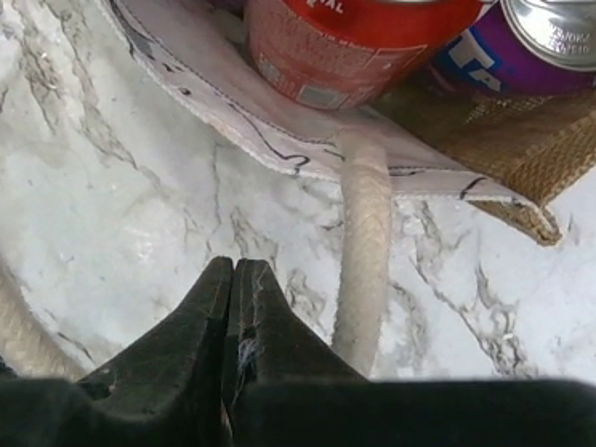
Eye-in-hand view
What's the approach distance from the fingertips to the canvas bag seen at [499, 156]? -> about 49 mm
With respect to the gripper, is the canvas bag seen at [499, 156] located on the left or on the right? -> right
